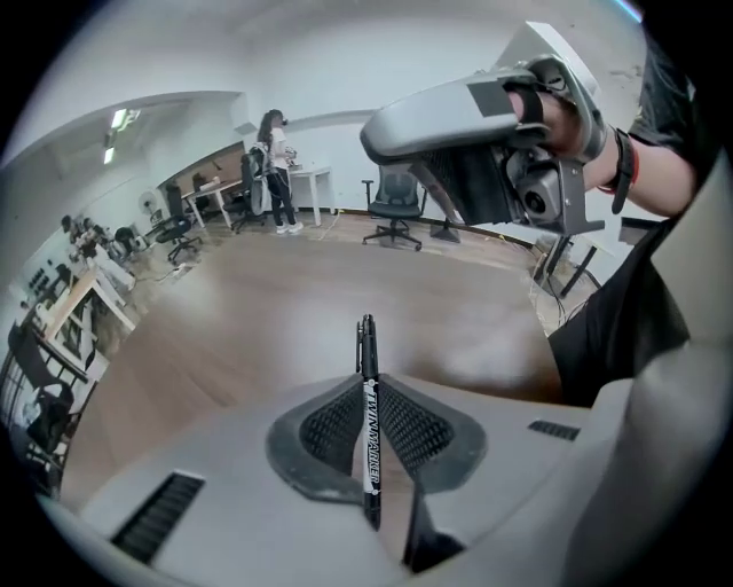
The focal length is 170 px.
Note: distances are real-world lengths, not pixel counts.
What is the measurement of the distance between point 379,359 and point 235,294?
10.99 inches

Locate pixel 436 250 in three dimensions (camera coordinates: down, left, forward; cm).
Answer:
(-43.5, -75.9, 179.9)

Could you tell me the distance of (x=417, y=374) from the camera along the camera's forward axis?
0.591 ft

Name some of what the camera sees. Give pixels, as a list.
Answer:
- black marker (368,394)

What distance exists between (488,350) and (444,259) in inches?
8.20

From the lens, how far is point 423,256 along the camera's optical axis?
1.157 feet

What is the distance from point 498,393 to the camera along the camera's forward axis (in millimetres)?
153

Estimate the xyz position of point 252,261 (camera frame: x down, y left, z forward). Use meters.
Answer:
(-0.064, 0.261, 0.347)

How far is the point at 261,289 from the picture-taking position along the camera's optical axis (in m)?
0.281

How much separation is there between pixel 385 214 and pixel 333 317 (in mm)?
1447

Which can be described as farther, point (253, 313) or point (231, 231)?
point (231, 231)

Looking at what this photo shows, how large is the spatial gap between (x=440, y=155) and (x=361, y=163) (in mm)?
2557

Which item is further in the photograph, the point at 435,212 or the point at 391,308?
the point at 435,212

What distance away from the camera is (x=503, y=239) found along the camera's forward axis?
2055 millimetres

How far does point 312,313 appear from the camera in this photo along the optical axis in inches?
9.62

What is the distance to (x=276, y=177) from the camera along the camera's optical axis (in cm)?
160.7

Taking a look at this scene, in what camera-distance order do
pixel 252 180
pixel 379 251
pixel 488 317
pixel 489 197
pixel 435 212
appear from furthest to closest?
1. pixel 435 212
2. pixel 252 180
3. pixel 379 251
4. pixel 488 317
5. pixel 489 197

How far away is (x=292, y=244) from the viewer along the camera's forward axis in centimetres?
39.3
